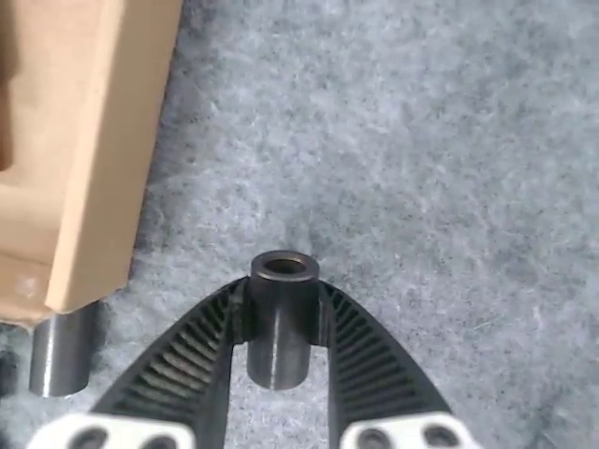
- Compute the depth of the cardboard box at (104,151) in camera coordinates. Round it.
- It's 11 cm away.
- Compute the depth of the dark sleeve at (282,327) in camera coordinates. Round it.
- It's 11 cm away.
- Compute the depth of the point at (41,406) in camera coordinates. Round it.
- It's 15 cm away.
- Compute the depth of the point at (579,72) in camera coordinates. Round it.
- It's 14 cm away.
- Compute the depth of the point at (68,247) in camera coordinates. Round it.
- It's 11 cm away.
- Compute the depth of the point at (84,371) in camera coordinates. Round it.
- It's 14 cm away.
